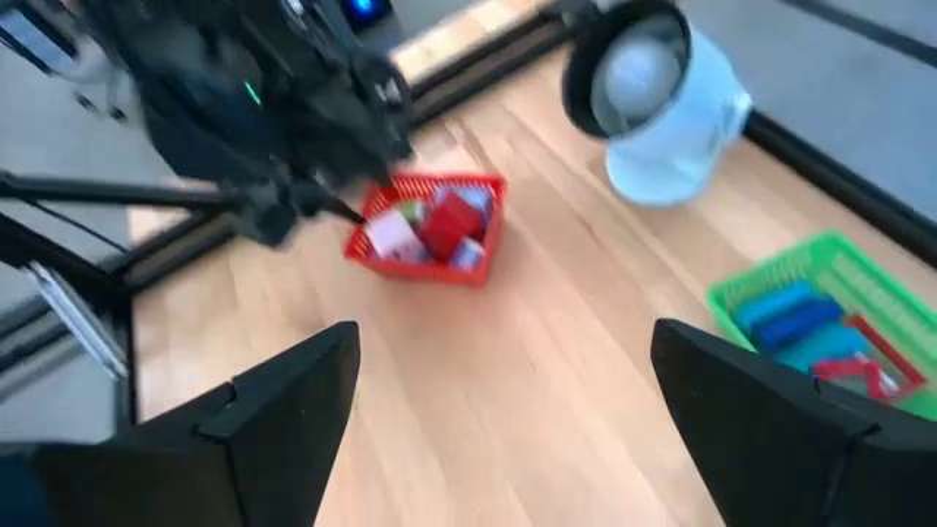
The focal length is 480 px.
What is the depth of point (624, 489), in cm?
36.1
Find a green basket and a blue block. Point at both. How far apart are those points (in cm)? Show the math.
Green basket: pixel (827, 262), depth ≈ 36.9 cm
Blue block: pixel (779, 300), depth ≈ 36.4 cm
Offset in the image plane ≈ 5.1 cm
Depth offset = 36.9 − 36.4 = 0.5 cm
Total distance = √(offset in the image plane² + depth offset²) = √(5.1² + 0.5²) = 5.1 cm
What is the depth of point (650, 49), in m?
0.367
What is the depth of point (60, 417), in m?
0.543
